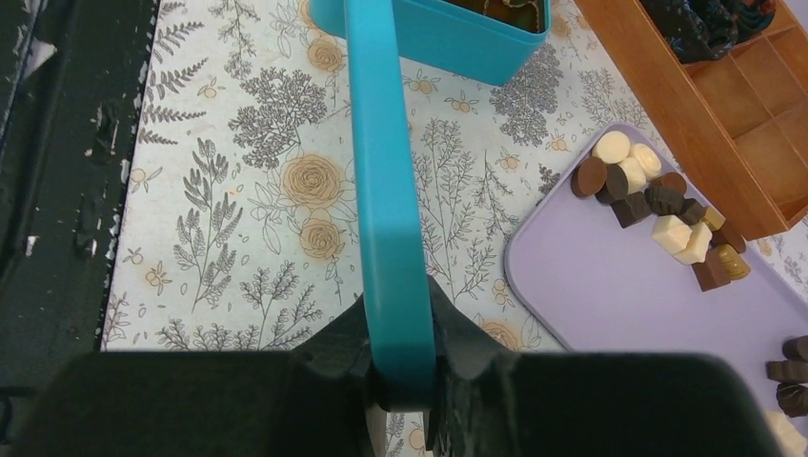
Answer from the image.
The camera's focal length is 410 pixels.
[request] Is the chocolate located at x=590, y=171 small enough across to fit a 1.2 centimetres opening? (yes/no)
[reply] no
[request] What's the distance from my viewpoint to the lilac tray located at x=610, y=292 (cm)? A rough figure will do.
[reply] I'd say 33 centimetres.
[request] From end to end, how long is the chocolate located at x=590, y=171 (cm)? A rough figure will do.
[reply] About 4 centimetres.
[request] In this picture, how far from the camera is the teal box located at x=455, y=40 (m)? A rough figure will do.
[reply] The depth is 0.31 metres.
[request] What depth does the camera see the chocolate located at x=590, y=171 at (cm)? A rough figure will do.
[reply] 34 centimetres from the camera.
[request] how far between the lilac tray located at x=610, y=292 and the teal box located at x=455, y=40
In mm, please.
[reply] approx 233 millimetres
